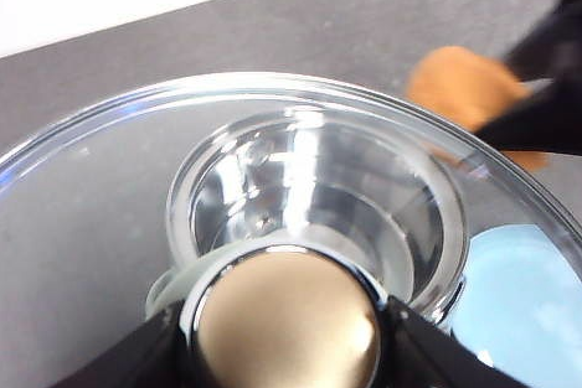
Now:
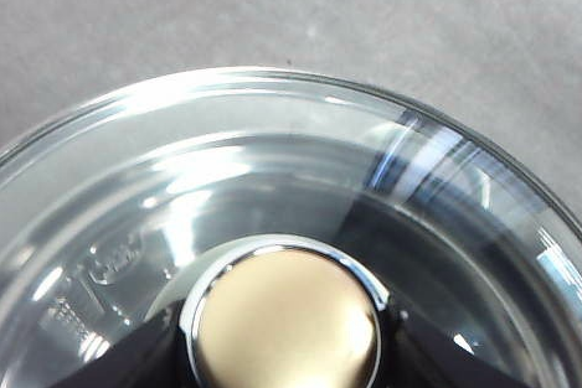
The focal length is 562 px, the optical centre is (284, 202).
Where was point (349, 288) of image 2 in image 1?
moved
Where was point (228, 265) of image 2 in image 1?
moved
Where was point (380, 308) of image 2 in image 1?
moved
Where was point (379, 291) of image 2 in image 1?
moved
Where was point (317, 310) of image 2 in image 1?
moved
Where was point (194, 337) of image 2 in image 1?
moved
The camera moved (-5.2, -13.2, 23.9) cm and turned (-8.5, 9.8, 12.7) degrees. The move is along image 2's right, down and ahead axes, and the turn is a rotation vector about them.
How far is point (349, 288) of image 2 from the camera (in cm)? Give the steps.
Same point in image 1: it moved, so can't triangulate
Depth ≈ 11.4 cm
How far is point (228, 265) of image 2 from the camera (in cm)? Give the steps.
Same point in image 1: it moved, so can't triangulate
Depth ≈ 11.5 cm
